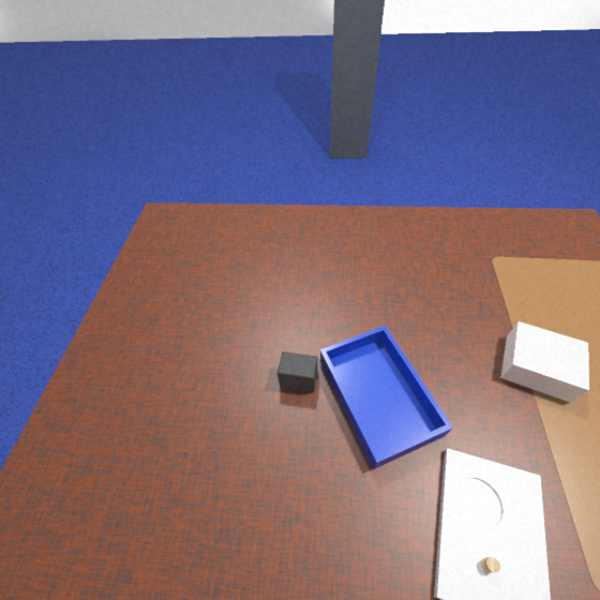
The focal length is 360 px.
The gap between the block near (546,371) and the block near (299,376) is 0.215 m.
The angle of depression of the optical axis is 52°.
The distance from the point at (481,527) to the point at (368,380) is 0.170 m.
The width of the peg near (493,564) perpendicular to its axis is 0.011 m.
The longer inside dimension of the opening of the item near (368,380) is 0.125 m.
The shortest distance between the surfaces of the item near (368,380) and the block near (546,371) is 0.099 m.
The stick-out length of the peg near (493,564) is 0.013 m.
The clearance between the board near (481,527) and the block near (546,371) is 0.098 m.
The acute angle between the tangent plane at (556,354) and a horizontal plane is 0°.
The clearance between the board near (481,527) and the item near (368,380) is 0.012 m.
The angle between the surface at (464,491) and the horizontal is 0°.
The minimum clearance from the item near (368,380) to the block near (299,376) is 0.008 m.
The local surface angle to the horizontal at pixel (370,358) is 0°.
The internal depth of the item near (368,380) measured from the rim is 0.023 m.
